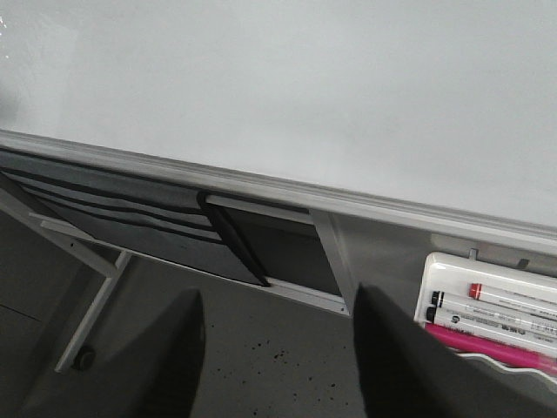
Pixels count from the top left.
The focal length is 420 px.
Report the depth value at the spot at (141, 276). Around 50.0 inches
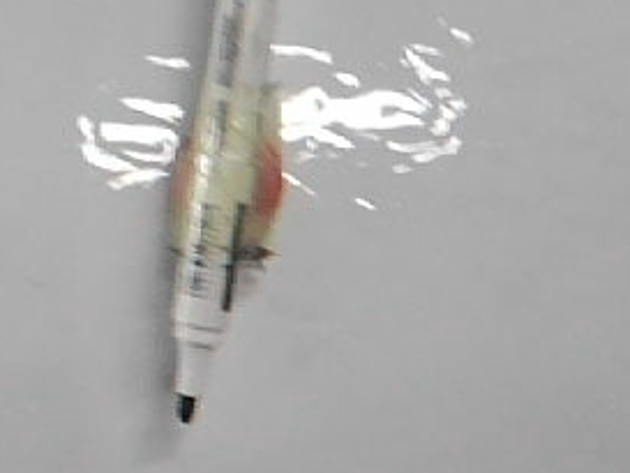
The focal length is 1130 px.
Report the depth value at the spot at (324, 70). Around 12.3 inches
